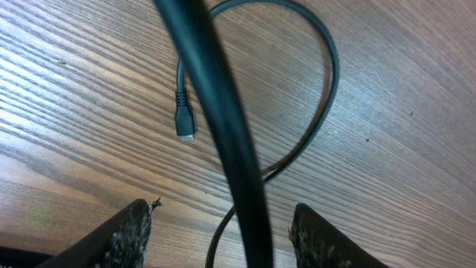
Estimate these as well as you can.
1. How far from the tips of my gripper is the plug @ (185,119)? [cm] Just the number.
13.0
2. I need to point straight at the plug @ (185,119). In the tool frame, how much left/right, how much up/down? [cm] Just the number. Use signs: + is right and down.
(-3.2, 2.2)
